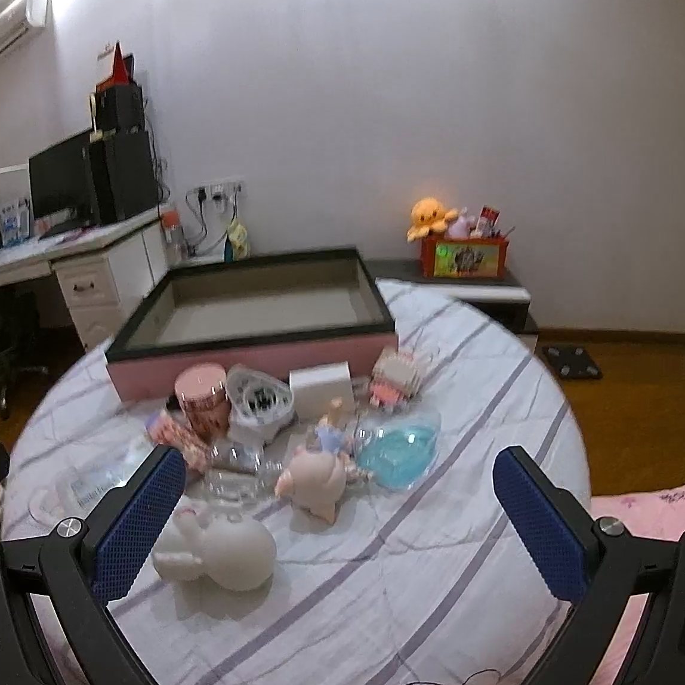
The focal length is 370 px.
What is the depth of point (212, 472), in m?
0.25
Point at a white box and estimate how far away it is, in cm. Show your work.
Position in the image: (320, 384)
Endpoints: (294, 397), (352, 386)
Apparent size = √((352 − 294)² + (397 − 386)²) = 59 px
Real size ≈ 4.8 cm
Depth = focal length × real size / apparent size = 370 × 4.8 / 59 = 30.1 cm
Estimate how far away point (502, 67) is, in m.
1.06
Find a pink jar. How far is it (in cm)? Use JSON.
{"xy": [201, 397], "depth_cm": 26.3}
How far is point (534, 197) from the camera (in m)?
1.33
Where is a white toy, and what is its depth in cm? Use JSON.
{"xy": [216, 544], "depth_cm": 16.5}
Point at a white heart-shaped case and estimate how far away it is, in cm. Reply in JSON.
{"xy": [260, 402], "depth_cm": 28.5}
